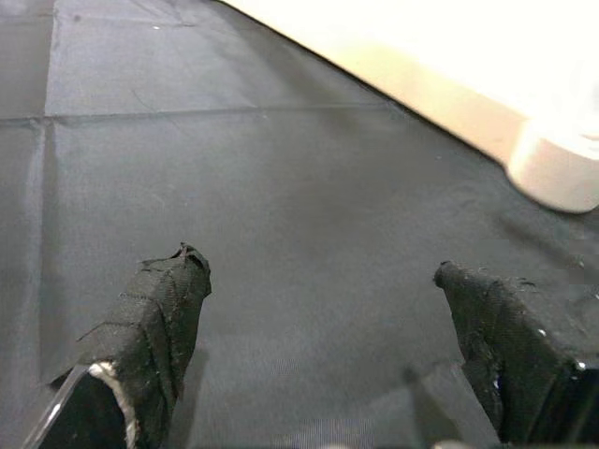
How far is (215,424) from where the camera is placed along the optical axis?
0.111 meters

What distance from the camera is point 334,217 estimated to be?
0.188 metres

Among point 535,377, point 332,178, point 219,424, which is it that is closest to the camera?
point 535,377

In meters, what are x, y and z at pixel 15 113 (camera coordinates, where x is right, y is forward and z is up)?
(-0.158, 0.207, 0.062)

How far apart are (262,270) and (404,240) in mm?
71

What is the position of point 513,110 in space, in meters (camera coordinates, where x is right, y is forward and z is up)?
(0.143, 0.255, 0.078)

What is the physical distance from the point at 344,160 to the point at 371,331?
0.377 ft

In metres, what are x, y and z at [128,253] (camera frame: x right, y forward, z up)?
(-0.071, 0.154, -0.011)

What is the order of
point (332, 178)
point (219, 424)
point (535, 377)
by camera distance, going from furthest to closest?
point (332, 178) → point (219, 424) → point (535, 377)

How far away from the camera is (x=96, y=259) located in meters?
0.149

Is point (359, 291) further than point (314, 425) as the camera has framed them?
Yes

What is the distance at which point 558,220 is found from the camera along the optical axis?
21.5cm

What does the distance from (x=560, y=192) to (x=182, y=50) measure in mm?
299

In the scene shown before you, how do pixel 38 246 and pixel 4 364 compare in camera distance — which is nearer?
pixel 4 364

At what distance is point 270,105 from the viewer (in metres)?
0.266

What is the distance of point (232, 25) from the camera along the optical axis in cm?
39.9

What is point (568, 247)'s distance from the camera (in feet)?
0.647

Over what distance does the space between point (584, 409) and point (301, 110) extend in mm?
240

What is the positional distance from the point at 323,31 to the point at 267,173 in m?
0.220

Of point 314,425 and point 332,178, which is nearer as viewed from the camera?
point 314,425

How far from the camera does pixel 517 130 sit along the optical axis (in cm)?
25.1

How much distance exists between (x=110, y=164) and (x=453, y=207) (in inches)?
7.21

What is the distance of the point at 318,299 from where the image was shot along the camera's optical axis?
0.152 meters
